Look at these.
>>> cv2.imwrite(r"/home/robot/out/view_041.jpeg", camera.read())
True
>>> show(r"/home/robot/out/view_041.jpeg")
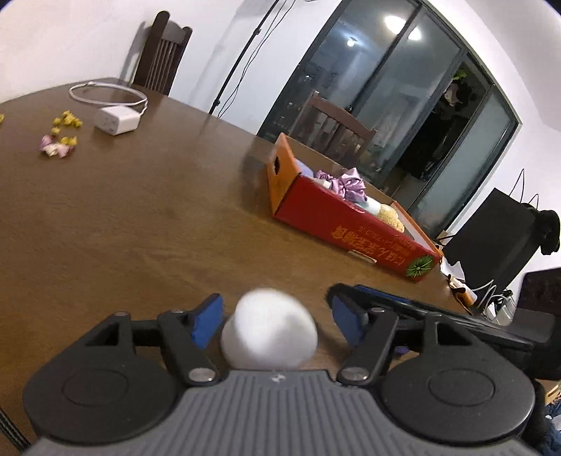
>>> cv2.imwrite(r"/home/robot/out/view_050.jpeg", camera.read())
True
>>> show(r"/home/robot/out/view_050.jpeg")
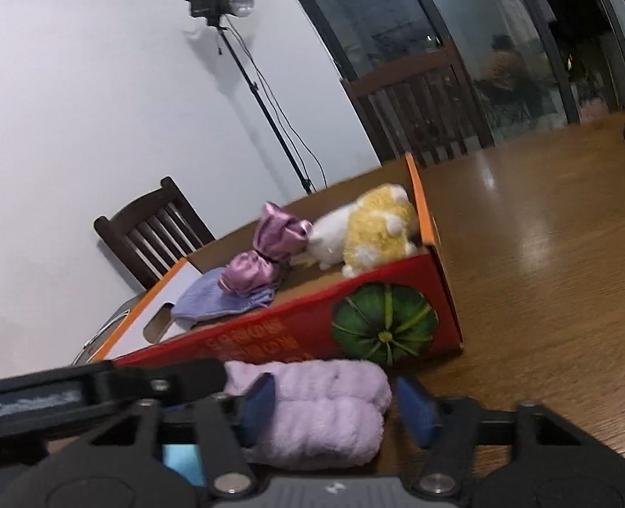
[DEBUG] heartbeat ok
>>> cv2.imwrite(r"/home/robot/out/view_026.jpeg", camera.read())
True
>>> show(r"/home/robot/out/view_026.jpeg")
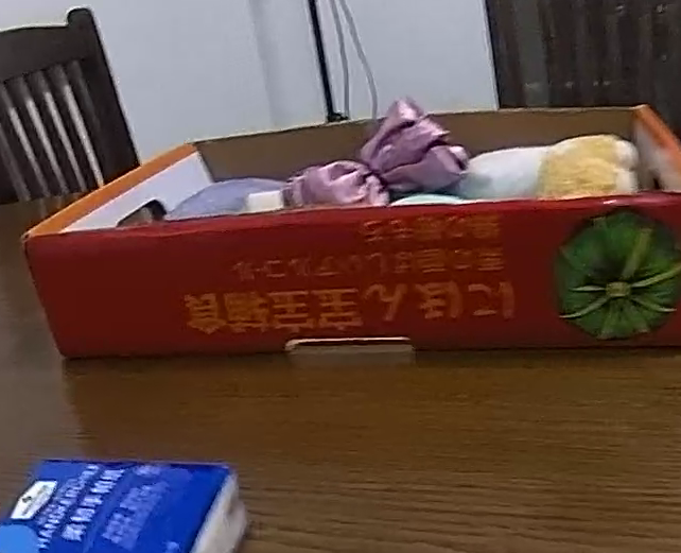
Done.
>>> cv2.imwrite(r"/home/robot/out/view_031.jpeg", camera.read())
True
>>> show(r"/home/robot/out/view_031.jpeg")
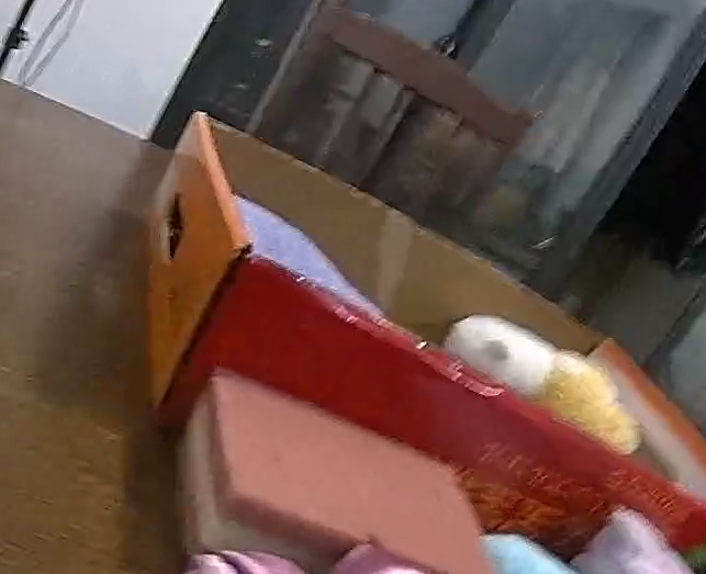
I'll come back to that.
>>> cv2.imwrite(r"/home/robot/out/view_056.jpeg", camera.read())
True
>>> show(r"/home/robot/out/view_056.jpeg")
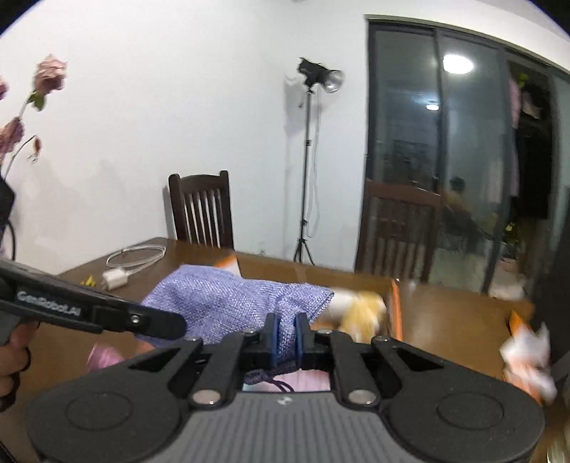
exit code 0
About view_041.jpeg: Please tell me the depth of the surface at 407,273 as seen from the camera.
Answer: ~42.7 cm.
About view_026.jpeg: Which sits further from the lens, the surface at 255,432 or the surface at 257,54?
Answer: The surface at 257,54.
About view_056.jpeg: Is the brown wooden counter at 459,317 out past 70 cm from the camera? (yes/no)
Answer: No.
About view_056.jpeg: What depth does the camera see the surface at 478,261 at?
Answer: ~175.3 cm.
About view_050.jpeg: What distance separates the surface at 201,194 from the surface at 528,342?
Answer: ~136.3 cm.
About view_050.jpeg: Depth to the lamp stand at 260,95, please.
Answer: ~167.1 cm.
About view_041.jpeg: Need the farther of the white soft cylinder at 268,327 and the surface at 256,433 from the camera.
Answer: The white soft cylinder at 268,327.
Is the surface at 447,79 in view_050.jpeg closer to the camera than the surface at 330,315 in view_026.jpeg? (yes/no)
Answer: No.
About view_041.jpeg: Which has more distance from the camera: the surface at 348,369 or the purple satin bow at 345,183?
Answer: The purple satin bow at 345,183.
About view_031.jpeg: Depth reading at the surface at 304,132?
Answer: ~137.7 cm.
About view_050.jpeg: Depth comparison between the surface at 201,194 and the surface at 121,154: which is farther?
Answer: The surface at 201,194.
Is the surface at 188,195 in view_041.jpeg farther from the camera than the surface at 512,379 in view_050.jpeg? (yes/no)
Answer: Yes.
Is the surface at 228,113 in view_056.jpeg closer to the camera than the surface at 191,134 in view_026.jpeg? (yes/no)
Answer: Yes.
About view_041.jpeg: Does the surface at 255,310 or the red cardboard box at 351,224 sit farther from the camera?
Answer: The red cardboard box at 351,224.
